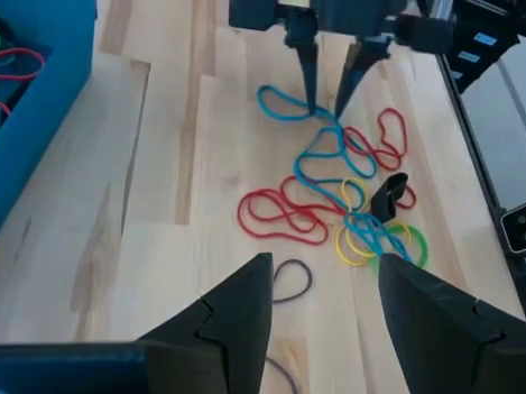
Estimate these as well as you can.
Is the bin at [10, 146] beyond where the jaws end up after a 40 mm advance along their pointing direction?
1) Yes
2) No
1
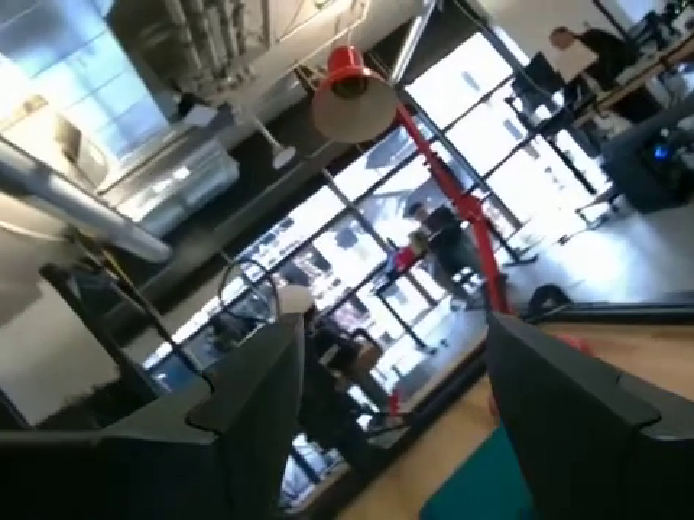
Is the bin at [506, 484] beyond where the jaws end up after a 170 mm advance along their pointing direction?
1) Yes
2) No
1
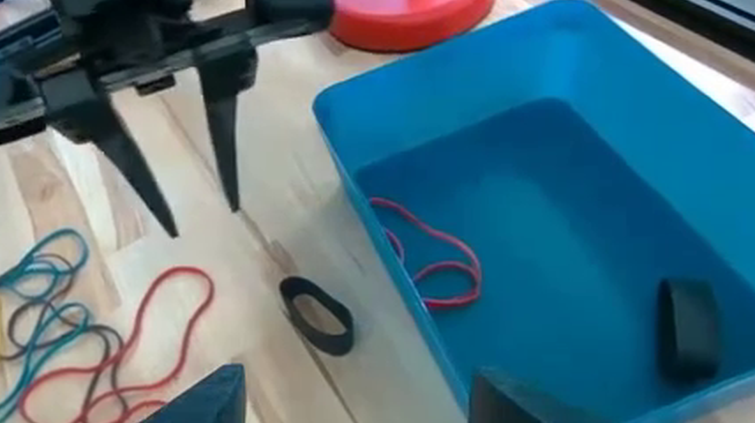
Is the bin at [740, 192] beyond where the jaws end up after a 350 mm advance along their pointing direction?
1) No
2) Yes
1
